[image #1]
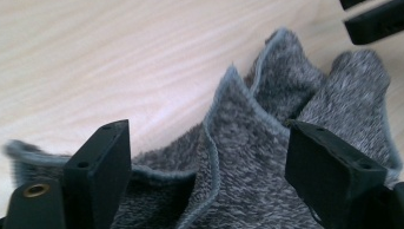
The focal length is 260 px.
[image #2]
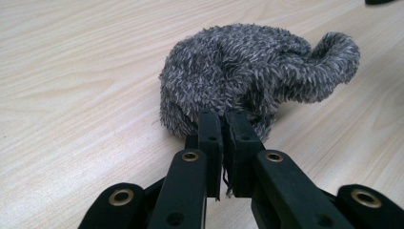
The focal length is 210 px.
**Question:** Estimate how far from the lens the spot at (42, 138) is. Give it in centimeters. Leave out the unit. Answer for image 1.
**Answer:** 17.8

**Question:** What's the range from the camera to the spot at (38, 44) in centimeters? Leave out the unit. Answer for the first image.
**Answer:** 22.2

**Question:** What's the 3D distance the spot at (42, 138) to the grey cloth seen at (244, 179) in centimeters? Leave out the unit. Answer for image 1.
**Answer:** 14.6

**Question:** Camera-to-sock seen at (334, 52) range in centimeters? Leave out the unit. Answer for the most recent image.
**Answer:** 10.5

